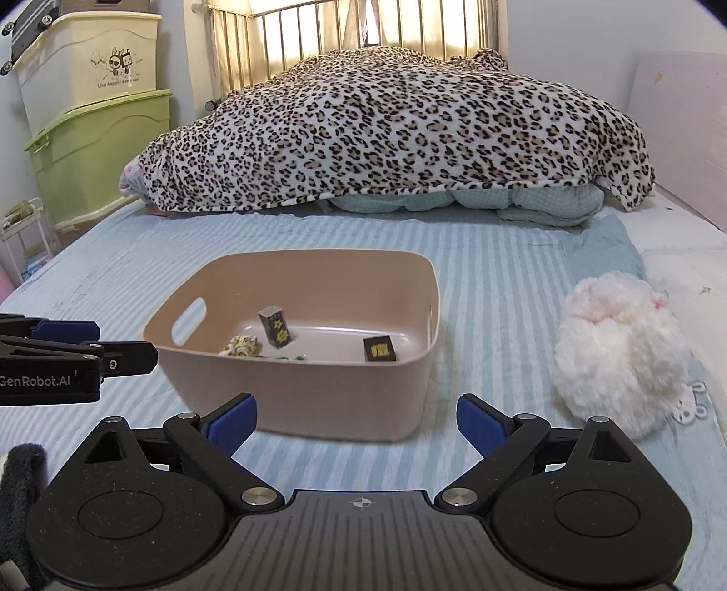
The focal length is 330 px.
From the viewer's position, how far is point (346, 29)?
1429 mm

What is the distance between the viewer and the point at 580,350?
28.1cm

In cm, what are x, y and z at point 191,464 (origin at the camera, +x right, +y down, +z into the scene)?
(-4.0, 3.4, 6.8)

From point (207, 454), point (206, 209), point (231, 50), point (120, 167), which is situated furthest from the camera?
point (231, 50)

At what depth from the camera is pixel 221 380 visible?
280 mm

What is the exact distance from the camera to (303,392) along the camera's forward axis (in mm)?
269

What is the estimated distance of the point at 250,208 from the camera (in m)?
0.83

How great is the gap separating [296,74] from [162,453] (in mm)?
1661

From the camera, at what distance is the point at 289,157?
0.73 m

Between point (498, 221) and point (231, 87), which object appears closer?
point (498, 221)

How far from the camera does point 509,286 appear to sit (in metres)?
0.51

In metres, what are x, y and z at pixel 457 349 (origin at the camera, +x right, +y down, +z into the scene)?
(0.120, 0.038, 0.412)

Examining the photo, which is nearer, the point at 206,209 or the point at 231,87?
the point at 206,209

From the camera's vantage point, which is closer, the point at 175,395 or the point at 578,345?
the point at 578,345

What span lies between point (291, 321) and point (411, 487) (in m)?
0.28

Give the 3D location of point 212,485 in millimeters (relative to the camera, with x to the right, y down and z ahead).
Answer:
(-32, 36, 62)

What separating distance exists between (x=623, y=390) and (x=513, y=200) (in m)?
0.59

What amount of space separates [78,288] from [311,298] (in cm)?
63.7

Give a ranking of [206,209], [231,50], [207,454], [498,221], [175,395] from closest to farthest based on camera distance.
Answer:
[207,454] → [175,395] → [498,221] → [206,209] → [231,50]

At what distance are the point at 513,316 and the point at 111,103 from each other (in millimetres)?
1500

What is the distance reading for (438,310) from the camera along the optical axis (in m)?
0.29

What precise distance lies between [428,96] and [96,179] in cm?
121.8

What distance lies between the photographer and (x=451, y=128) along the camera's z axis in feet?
2.02
